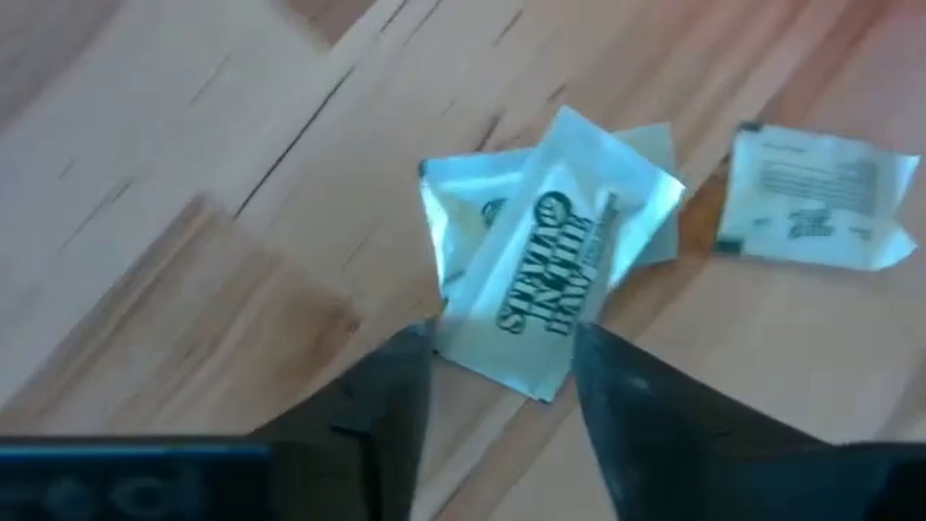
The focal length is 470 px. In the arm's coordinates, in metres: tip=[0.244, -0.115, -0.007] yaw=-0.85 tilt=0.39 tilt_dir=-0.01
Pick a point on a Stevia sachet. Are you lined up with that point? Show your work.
Stevia sachet: pixel (557, 268)
Spot straight below the gripper: (507, 344)
Offset right in the image ≈ 0.012 m
Offset up in the image ≈ 0.018 m
Image right, in the arm's axes = (cos(yaw), sin(yaw)) = (cos(-0.85), sin(-0.85)) = (0.660, -0.751)
Image up, in the arm's axes = (-sin(yaw), cos(yaw)) = (0.751, 0.660)
Move = offset right · image right + offset up · image up = 0.012 · (0.660, -0.751) + 0.018 · (0.751, 0.660) = (0.021, 0.003) m
New position = tip + move = (0.244, -0.115) + (0.021, 0.003) = (0.265, -0.112) m
Distance to move = √(0.021² + 0.003²) = 0.021 m
Lined up (within 0.02 m)? 0.021 ≥ 0.02, so no
